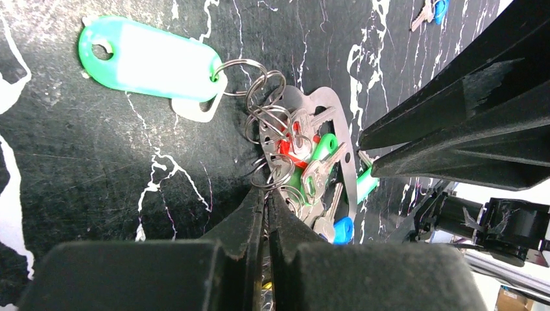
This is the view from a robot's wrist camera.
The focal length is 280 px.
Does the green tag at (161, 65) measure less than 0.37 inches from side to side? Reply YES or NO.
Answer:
NO
